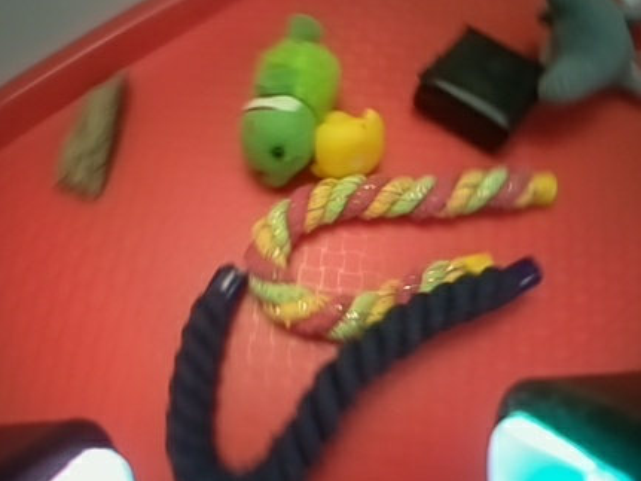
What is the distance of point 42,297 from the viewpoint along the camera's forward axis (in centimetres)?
20.2

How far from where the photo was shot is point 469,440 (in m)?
0.187

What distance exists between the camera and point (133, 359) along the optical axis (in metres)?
0.194

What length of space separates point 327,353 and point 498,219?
96 mm

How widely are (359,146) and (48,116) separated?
0.489 ft

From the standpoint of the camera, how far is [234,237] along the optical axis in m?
0.212

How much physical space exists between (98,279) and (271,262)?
0.250 feet

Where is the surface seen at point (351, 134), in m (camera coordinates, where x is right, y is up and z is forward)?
(0.012, 0.042, 0.200)

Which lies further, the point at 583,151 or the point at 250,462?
the point at 583,151

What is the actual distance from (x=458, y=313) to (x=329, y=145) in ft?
0.274

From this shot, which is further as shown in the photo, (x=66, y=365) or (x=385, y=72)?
(x=385, y=72)

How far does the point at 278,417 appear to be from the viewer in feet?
0.616

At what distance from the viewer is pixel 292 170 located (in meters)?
0.206

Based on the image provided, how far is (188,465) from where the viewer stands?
0.172 metres

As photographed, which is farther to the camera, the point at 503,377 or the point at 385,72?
the point at 385,72

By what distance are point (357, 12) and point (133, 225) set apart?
0.153m

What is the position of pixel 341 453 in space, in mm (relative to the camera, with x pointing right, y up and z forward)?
(8, -82, 184)

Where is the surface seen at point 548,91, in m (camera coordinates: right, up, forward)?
(0.095, 0.063, 0.207)

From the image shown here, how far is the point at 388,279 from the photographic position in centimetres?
20.7

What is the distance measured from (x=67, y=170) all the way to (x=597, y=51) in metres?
0.231

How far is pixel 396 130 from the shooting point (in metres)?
0.232
